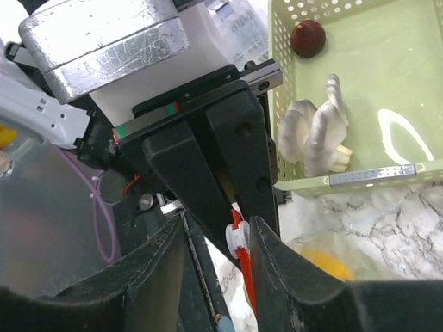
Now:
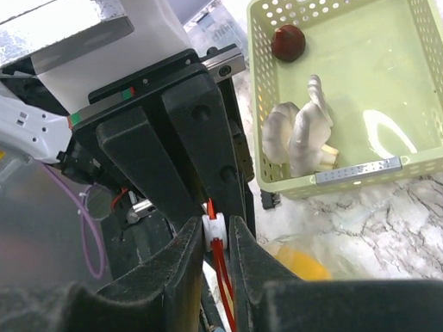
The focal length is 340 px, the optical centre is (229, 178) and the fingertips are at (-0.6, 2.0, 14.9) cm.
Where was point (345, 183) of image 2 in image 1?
[357, 185]
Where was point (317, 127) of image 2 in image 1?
[333, 128]
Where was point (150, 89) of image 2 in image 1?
[194, 106]
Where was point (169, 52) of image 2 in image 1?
[211, 67]
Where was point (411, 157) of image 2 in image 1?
[426, 165]
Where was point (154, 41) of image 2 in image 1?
[200, 59]
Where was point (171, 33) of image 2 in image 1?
[215, 50]
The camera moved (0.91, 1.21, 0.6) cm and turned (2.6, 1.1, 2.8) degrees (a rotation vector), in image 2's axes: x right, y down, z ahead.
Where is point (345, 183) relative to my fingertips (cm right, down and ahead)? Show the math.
Match in image 1: (357, 185)
Lens distortion: small
With the camera's turn undone = (357, 185) rotated by (-2.6, -1.1, -2.8) degrees = (350, 194)
Shift in y = 194 − 183 = 11 px
Pixels from centre = 194 − 178 = 16 px
Depth = (focal length × move down − pixels from centre × move ahead) ÷ shift = (340 × 1.21 − 16 × 0.6) ÷ 11 = (411.4 − 9.6) ÷ 11 = 401.8 ÷ 11 = 36.5 cm
Right of the camera = (x − centre x) × depth ÷ focal length = (345 − 229) × 36.5 ÷ 340 = 12.5 cm
Down from the camera = (y − centre y) × depth ÷ focal length = (183 − 178) × 36.5 ÷ 340 = 0.5 cm
Offset = (right, down, depth) − fingertips = (12.5, 0.5, 36.5) − (-0.6, 2.0, 14.9) = (13.1, -1.5, 21.6) cm
Would the fingertips close on that exact spot? no
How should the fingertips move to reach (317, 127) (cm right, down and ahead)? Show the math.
Match in image 1: (333, 128)
Lens distortion: small
With the camera's turn undone = (333, 128) rotated by (-2.6, -1.1, -2.8) degrees = (323, 139)
Shift in y = 139 − 127 = 12 px
Pixels from centre = 139 − 178 = -39 px
Depth = (focal length × move down − pixels from centre × move ahead) ÷ shift = (340 × 1.21 − (-39) × 0.6) ÷ 12 = (411.4 − (-23.4)) ÷ 12 = 434.8 ÷ 12 = 36.2 cm
Right of the camera = (x − centre x) × depth ÷ focal length = (317 − 229) × 36.2 ÷ 340 = 9.4 cm
Down from the camera = (y − centre y) × depth ÷ focal length = (127 − 178) × 36.2 ÷ 340 = -5.4 cm
Offset = (right, down, depth) − fingertips = (9.4, -5.4, 36.2) − (-0.6, 2.0, 14.9) = (10.0, -7.4, 21.3) cm
Would the fingertips close on that exact spot? no
